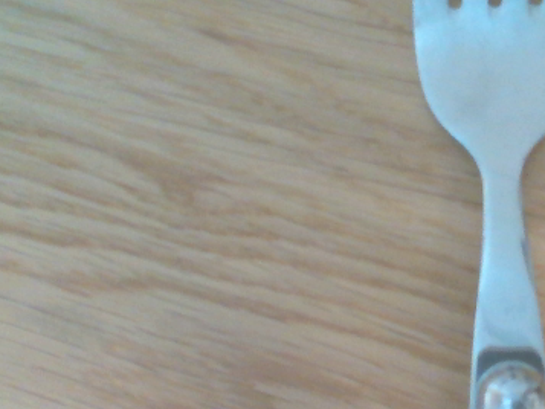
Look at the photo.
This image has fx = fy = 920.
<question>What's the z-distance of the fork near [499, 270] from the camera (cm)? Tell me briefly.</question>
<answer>About 14.7 centimeters.</answer>
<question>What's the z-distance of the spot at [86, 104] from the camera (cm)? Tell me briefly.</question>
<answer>About 16.6 centimeters.</answer>
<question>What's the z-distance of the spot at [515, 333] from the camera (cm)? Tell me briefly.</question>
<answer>About 14.3 centimeters.</answer>
